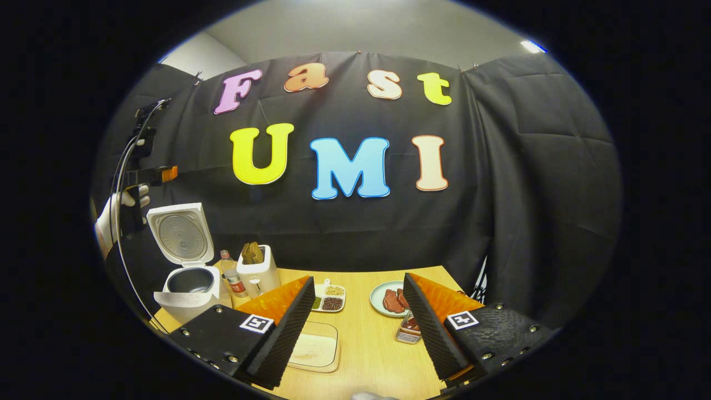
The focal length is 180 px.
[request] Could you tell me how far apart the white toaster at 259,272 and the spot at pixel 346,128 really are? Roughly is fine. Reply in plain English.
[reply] The white toaster at 259,272 and the spot at pixel 346,128 sit about 73 centimetres from each other.
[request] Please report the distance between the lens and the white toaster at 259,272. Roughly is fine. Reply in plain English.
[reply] The distance between the lens and the white toaster at 259,272 is 46 centimetres.
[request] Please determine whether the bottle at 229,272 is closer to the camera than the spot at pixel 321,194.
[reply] Yes
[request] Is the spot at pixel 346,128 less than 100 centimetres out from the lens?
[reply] Yes
